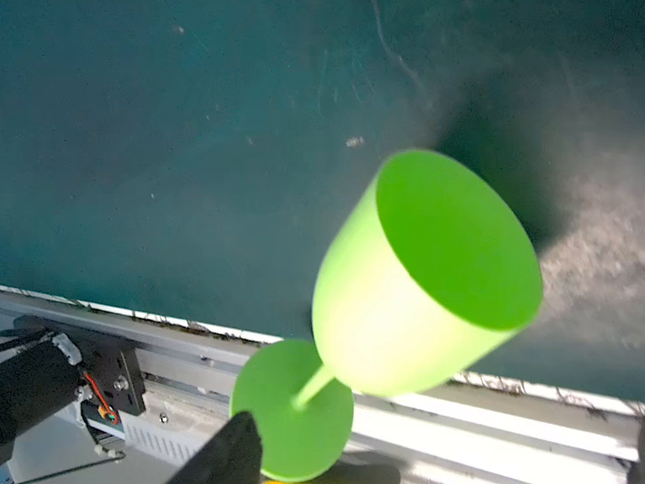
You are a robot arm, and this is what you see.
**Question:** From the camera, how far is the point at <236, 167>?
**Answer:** 30.9 cm

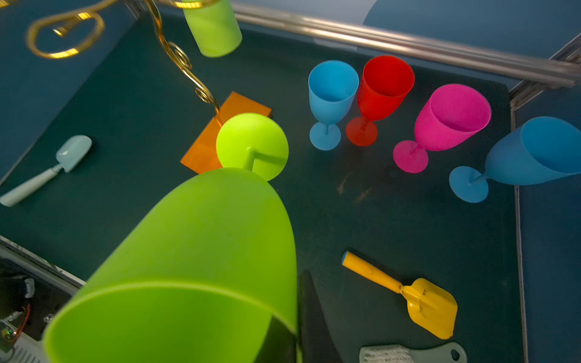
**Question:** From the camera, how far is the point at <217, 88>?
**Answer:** 55.9 cm

